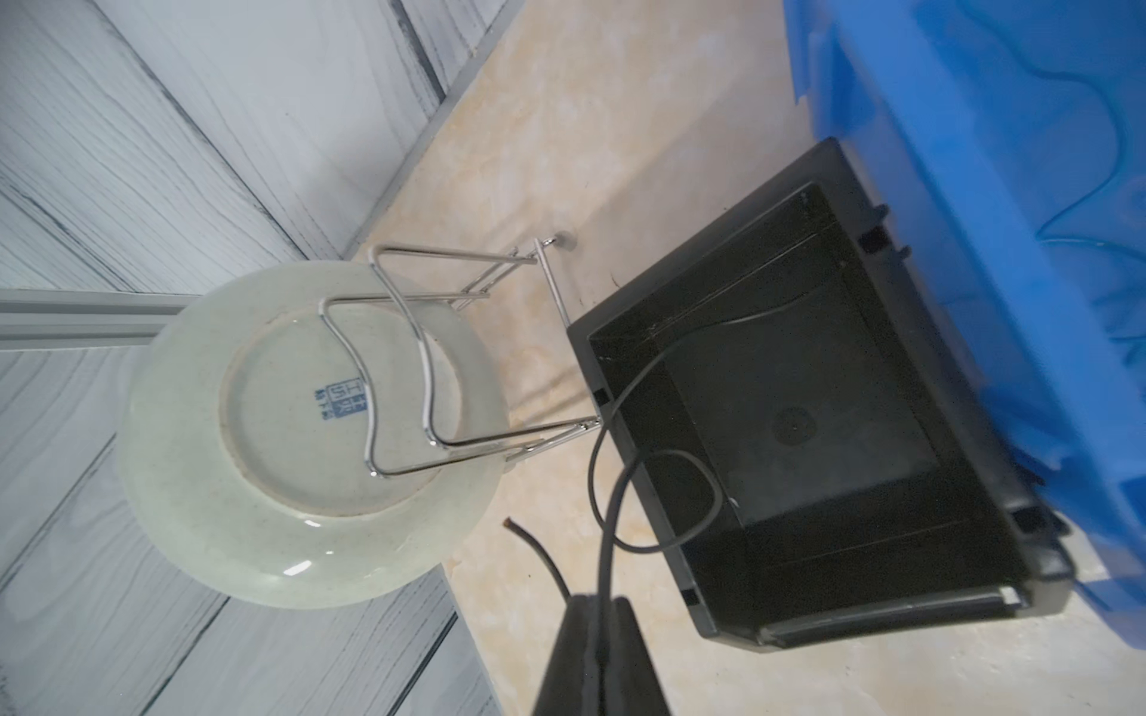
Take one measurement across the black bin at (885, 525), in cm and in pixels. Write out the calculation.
Physical size ≈ 17.2 cm
Opposite edges: (691, 239), (905, 627)
Size in the image = √((905 − 691)² + (627 − 239)²) = 443 px
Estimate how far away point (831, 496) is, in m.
0.203
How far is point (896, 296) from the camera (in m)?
0.120
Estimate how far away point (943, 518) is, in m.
0.183
